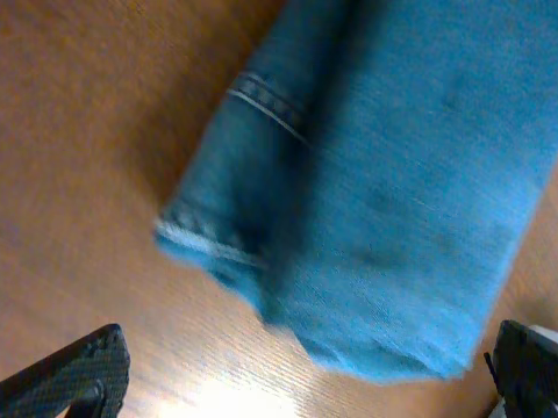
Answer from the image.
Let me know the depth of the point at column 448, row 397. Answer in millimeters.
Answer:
Close to 296 mm.
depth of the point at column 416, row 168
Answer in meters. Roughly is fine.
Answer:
The depth is 0.16 m.
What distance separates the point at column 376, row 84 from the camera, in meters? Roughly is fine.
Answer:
The camera is 0.14 m from the point at column 376, row 84.
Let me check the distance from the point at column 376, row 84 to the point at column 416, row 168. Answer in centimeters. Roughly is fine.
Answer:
Estimated: 4 cm.
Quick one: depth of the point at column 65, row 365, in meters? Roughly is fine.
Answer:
The camera is 0.08 m from the point at column 65, row 365.
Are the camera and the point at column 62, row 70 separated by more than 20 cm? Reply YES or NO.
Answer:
NO
